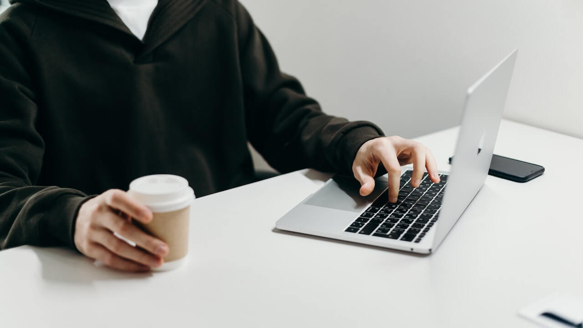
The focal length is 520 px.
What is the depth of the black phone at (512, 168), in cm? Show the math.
Opposite edges: (491, 161), (542, 174)
Real size across the line of sight ~ 10.4 cm
Size in the image = sqrt((542 - 491)**2 + (174 - 161)**2) = 53 px
Depth = focal length * real size / size in the image = 520 * 10.4 / 53 = 102.0 cm
